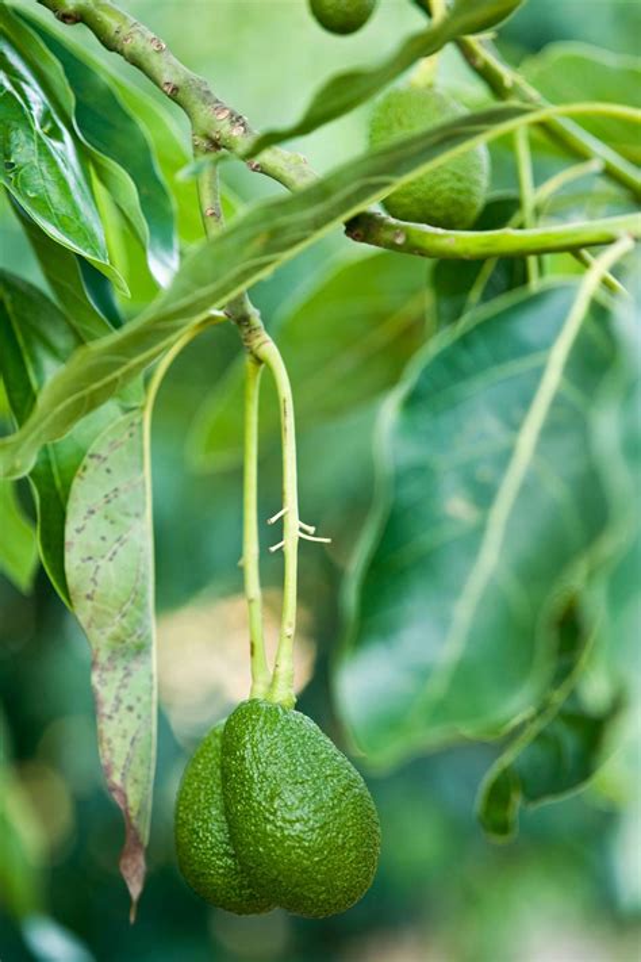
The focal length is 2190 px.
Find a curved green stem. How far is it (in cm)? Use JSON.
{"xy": [290, 528], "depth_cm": 66.8}
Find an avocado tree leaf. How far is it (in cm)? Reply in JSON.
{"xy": [118, 621], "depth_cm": 72.2}
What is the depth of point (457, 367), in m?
0.833
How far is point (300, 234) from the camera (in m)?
0.641
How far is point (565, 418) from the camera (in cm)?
83.0
